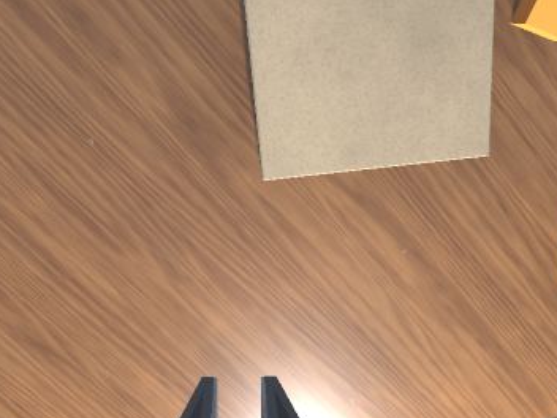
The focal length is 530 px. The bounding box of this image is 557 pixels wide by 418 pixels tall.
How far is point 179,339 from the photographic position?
268 mm

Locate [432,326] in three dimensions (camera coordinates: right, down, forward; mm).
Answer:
(78, 59, 276)

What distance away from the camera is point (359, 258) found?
25.9cm

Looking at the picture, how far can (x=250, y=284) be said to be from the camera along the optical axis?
0.852ft

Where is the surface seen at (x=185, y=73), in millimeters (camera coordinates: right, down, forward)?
(-40, -58, 221)

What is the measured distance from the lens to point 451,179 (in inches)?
9.78

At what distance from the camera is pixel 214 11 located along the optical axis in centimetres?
21.3

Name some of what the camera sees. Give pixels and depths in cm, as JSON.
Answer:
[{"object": "box", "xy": [372, 57], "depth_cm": 20.5}]

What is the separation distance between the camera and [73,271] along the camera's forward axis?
0.819 ft

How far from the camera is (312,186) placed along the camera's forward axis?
24.4cm

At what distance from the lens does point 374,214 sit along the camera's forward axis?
25.2 cm
